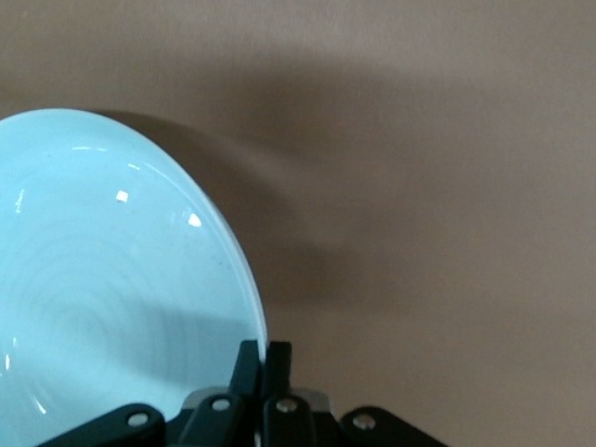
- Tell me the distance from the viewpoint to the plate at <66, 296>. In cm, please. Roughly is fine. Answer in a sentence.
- From the lens, the plate at <66, 296> is about 19 centimeters away.
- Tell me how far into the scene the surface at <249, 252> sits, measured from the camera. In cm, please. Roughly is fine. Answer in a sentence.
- The distance between the lens and the surface at <249, 252> is 22 centimeters.
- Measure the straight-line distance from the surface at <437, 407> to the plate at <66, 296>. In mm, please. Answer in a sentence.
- The direct distance between the surface at <437, 407> and the plate at <66, 296> works out to 188 millimeters.
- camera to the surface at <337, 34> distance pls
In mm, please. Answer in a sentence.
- From the lens, the surface at <337, 34> is about 192 millimeters away.
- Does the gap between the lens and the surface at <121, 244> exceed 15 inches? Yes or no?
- no
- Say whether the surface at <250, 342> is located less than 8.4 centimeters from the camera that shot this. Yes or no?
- no
